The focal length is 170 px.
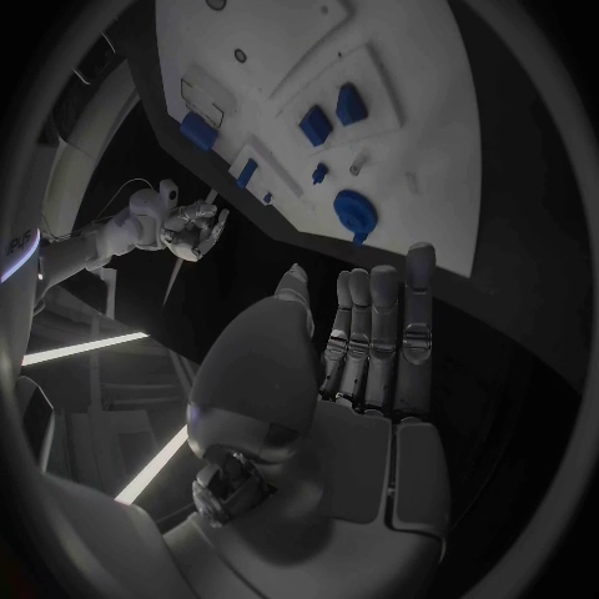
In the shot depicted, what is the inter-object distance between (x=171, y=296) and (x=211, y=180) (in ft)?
3.492

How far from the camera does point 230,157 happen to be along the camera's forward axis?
0.264 m

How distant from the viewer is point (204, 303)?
1.239 metres

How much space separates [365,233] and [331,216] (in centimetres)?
7.1

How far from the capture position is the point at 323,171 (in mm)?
173

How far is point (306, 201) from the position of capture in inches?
10.63

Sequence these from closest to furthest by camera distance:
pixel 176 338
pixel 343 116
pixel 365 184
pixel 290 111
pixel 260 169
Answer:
pixel 343 116
pixel 290 111
pixel 365 184
pixel 260 169
pixel 176 338

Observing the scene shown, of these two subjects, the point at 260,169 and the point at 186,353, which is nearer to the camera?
the point at 260,169

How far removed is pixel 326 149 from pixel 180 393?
125.20 inches

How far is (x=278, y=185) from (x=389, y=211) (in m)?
0.170

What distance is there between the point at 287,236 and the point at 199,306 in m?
1.069

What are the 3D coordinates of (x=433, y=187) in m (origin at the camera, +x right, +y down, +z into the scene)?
(0.110, -0.076, 0.103)

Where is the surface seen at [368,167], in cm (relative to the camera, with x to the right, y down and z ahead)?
(6.5, -10.3, 13.6)

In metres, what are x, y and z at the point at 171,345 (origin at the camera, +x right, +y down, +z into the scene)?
(-1.204, 0.328, 1.273)

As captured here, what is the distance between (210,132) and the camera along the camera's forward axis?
0.191 metres

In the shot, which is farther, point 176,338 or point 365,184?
point 176,338

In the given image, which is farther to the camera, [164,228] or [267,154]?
[164,228]

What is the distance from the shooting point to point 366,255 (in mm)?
312

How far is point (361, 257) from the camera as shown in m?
0.338

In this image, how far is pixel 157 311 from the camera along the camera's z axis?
115.6 cm

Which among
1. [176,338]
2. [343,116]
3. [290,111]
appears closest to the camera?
[343,116]

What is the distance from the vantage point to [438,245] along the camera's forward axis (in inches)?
5.82

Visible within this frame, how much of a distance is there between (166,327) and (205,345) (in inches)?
15.17
